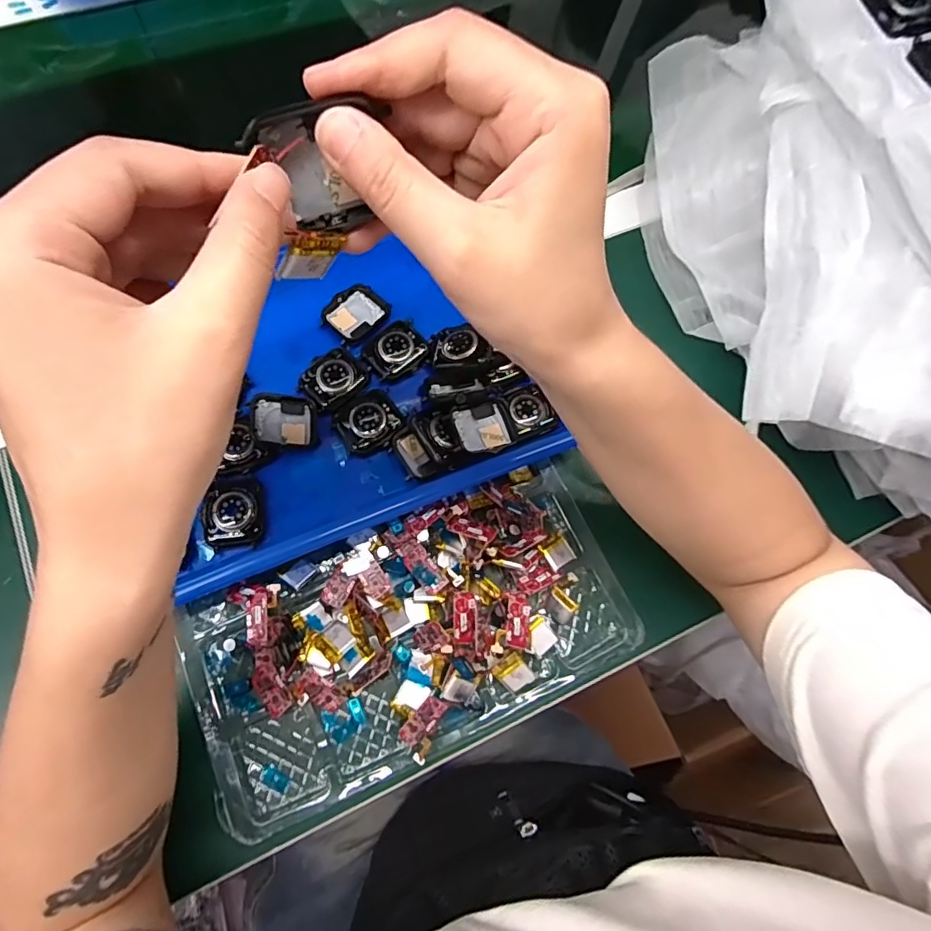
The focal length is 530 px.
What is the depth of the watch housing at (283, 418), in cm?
34.6
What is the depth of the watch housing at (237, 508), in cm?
32.6
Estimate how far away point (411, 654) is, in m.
0.303
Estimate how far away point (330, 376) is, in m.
0.355
